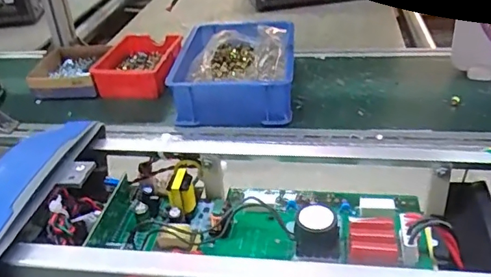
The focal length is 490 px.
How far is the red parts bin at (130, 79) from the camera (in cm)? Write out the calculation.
Edges: (90, 68), (171, 67)
Physical size ~ 16.7 cm
Size in the image = sqrt((171 - 90)**2 + (68 - 67)**2) = 81 px
Depth = focal length * physical size / size in the image = 490 * 16.7 / 81 = 101.0 cm
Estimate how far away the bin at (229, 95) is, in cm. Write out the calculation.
Edges: (166, 78), (293, 78)
Physical size ~ 24.0 cm
Size in the image = 293 - 166 = 127 px
Depth = focal length * physical size / size in the image = 490 * 24.0 / 127 = 92.6 cm
